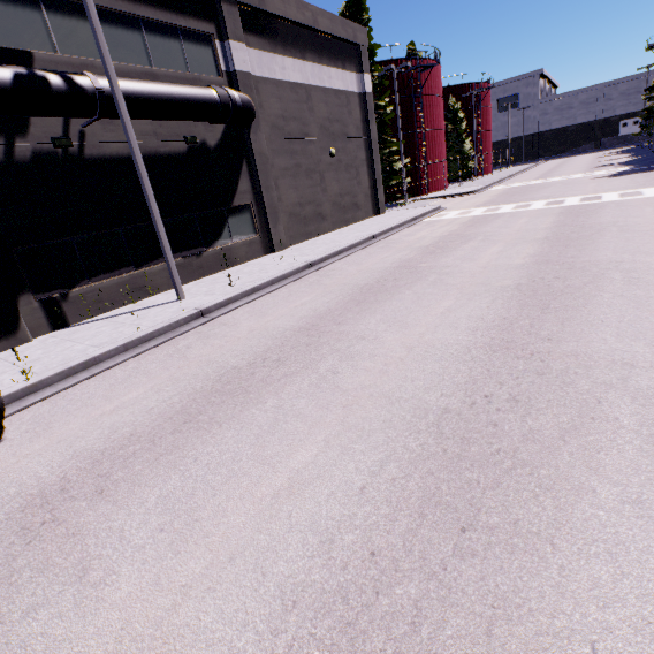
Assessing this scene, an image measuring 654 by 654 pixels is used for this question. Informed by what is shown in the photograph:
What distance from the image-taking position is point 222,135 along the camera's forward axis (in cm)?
1460

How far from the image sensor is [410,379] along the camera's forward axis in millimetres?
5215

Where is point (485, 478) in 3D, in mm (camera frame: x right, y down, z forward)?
(1430, 1372, 3413)

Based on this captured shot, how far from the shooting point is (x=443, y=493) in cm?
333

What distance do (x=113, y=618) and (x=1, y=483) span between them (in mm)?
3060

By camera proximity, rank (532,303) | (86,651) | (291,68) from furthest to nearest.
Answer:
1. (291,68)
2. (532,303)
3. (86,651)

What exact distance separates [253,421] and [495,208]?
64.5 ft

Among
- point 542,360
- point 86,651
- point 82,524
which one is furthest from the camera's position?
point 542,360

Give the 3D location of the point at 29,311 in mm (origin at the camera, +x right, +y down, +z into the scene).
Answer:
(-8176, -427, 9818)

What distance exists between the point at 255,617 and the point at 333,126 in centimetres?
2248

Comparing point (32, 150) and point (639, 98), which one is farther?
point (639, 98)

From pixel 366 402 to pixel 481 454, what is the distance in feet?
5.12

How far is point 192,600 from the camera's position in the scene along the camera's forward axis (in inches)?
109

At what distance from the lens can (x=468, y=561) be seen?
8.99ft

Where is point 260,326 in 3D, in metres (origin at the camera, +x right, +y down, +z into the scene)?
(-1.54, -0.01, 8.46)

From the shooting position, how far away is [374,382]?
5.29 meters

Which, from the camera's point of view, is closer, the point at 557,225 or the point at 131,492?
the point at 131,492

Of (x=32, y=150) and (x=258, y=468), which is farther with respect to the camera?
(x=32, y=150)

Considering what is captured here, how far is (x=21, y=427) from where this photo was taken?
579cm

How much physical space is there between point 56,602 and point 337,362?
14.0 ft

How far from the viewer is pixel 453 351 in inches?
227

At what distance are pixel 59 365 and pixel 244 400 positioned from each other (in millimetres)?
4822

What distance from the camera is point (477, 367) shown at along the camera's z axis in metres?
5.21
